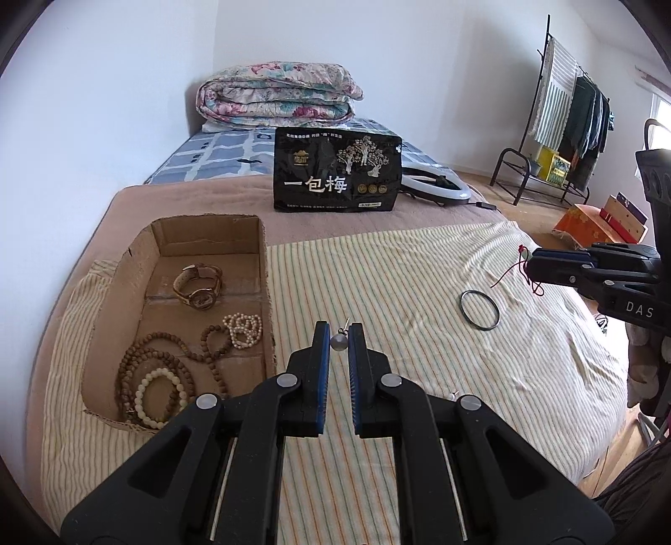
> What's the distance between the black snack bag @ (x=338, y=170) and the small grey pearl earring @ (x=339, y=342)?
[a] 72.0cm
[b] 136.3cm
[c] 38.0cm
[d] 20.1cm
c
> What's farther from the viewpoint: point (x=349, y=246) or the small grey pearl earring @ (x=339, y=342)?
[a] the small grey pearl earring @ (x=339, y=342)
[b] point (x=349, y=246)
b
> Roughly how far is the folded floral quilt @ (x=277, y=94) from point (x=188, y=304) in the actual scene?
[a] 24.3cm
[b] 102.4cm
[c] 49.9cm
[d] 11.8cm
b
